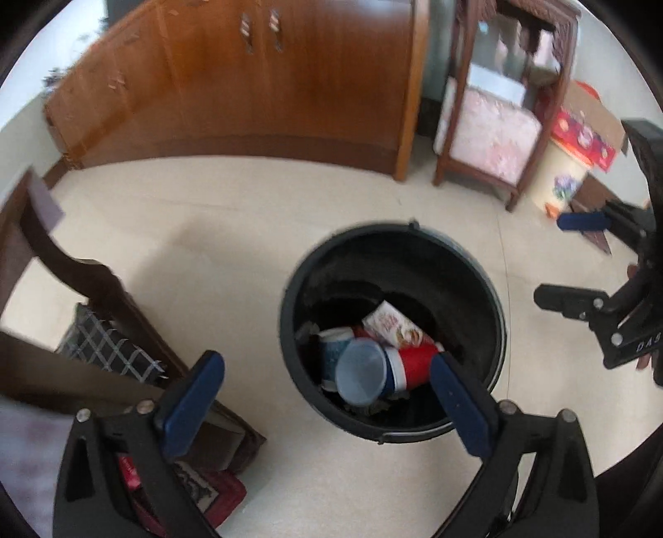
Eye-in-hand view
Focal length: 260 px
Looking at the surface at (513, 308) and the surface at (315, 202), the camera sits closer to the surface at (513, 308).
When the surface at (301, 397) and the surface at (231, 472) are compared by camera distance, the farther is the surface at (301, 397).
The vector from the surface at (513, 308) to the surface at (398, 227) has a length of four hundred thirty-seven millimetres.
